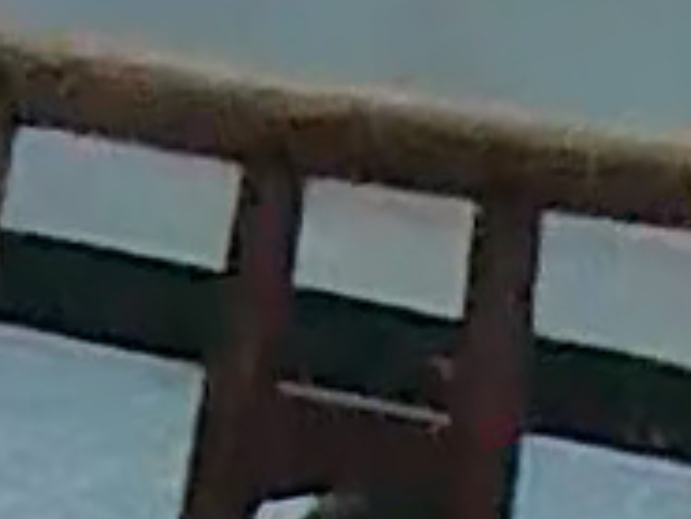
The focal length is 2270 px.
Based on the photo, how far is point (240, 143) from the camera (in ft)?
2.515

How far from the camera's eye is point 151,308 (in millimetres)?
1592

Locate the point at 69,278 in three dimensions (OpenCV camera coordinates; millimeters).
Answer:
(-192, 14, 1631)

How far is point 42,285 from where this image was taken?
5.329 ft

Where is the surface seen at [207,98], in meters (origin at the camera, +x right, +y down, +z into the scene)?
(-0.044, -0.052, 0.753)

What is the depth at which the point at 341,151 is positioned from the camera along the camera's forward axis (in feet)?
2.445

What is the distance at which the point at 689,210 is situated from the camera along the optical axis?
2.470ft

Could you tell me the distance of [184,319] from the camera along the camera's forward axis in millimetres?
1646

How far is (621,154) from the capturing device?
0.719 metres

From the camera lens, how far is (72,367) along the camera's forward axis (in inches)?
65.13

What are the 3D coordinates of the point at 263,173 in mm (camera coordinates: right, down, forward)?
(-28, -30, 797)

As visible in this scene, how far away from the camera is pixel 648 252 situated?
1.600m
